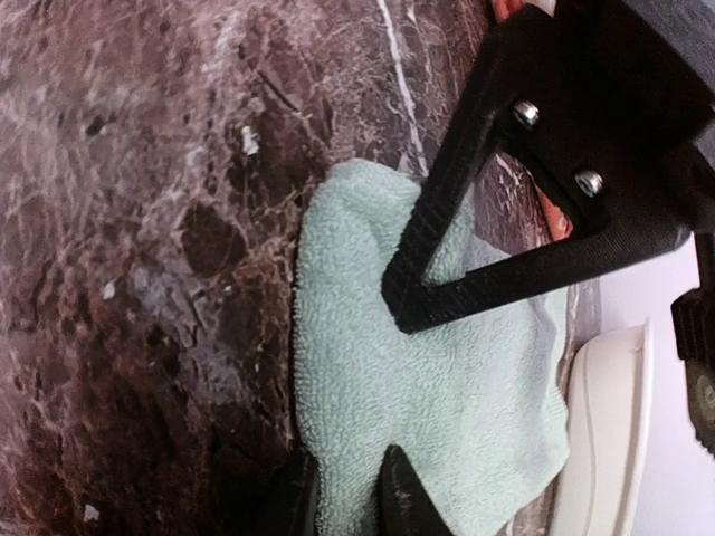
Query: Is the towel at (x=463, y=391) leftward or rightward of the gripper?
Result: Right
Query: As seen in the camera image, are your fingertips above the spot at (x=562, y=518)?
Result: Yes
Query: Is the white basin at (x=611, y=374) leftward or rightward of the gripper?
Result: Right
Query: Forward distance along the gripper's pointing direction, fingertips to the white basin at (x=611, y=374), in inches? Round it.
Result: 5 inches
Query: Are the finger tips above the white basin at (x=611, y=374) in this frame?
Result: No
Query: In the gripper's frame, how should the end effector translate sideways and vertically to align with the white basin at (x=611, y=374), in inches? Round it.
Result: Right 9 inches, then down 4 inches
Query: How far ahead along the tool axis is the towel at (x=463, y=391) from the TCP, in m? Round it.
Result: 0.03 metres
